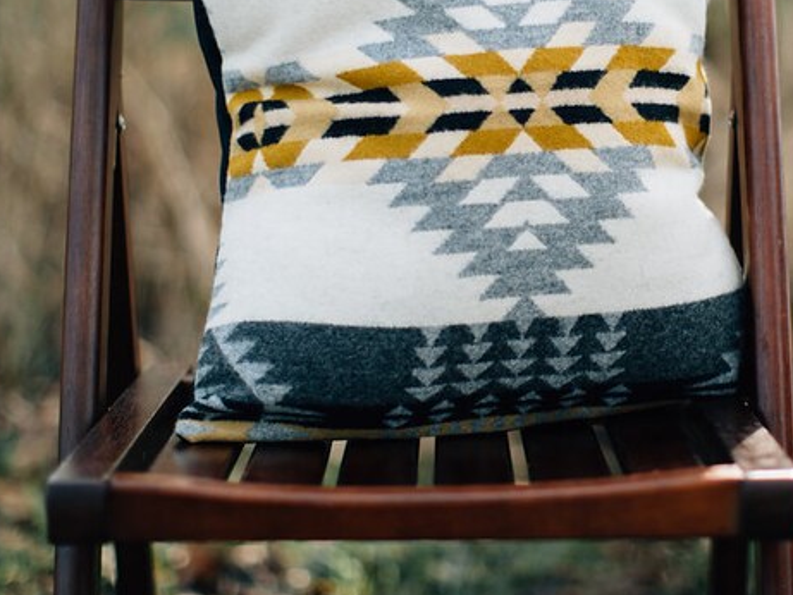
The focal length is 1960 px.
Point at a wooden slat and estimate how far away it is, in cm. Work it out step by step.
Pixel: (427, 509)
Edge pixels: (107, 515), (737, 504)
Apparent span = √((737 − 107)² + (515 − 504)²) = 630 px
Physical span ≈ 36.1 cm
Distance = focal length × physical span ÷ apparent span = 1960 × 36.1 ÷ 630 = 112.3 cm
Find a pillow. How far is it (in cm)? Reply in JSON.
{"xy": [458, 117], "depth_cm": 124.8}
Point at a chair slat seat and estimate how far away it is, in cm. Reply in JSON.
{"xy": [405, 502], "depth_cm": 112.1}
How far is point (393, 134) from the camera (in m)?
1.247
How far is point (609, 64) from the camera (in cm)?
126.0
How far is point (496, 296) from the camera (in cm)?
123.0
